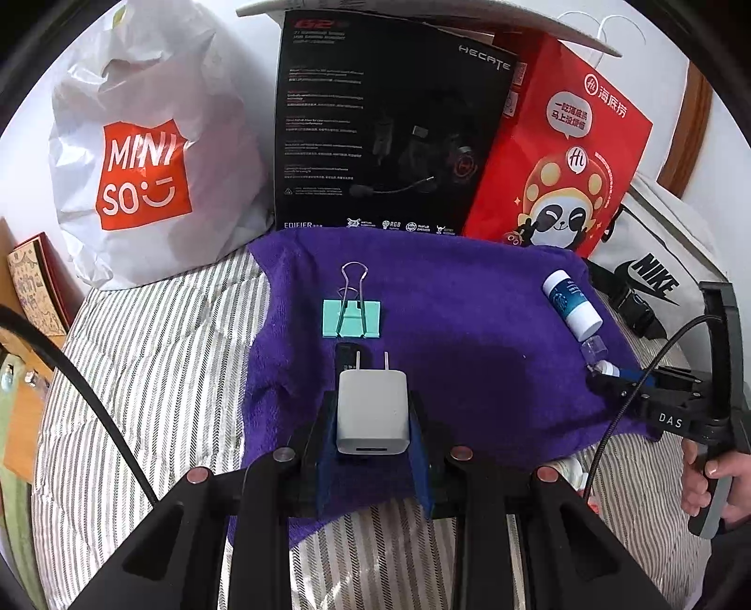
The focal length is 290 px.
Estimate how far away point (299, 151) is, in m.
0.215
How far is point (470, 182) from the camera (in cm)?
26.2
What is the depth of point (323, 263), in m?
0.240
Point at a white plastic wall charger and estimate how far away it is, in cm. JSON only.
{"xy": [374, 405], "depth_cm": 10.3}
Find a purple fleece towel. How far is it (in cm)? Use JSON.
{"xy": [473, 331], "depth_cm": 23.3}
